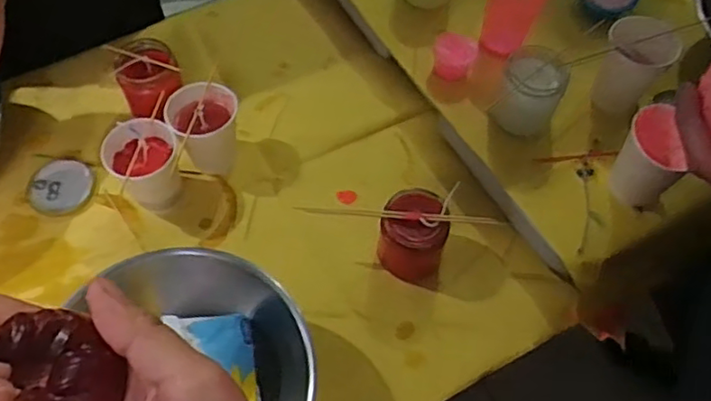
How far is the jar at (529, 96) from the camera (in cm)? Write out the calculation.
Opposite edges: (548, 48), (513, 135)
Actual size ~ 10.3 cm
Size in the image = sqrt((548 - 513)**2 + (135 - 48)**2) = 94 px
Focal length ~ 630 px
Distance = focal length * actual size / size in the image = 630 * 10.3 / 94 = 69.0 cm
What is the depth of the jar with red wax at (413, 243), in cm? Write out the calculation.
Opposite edges: (413, 188), (413, 284)
Actual size ~ 10.2 cm
Size in the image = 284 - 188 = 96 px
Distance = focal length * actual size / size in the image = 630 * 10.2 / 96 = 66.9 cm
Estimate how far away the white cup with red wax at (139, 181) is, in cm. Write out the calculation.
Opposite edges: (148, 118), (148, 209)
Actual size ~ 10.1 cm
Size in the image = 209 - 118 = 91 px
Distance = focal length * actual size / size in the image = 630 * 10.1 / 91 = 69.9 cm
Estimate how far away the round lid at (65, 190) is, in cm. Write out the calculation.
Opposite edges: (28, 187), (93, 187)
Actual size ~ 7.3 cm
Size in the image = 93 - 28 = 65 px
Distance = focal length * actual size / size in the image = 630 * 7.3 / 65 = 70.8 cm
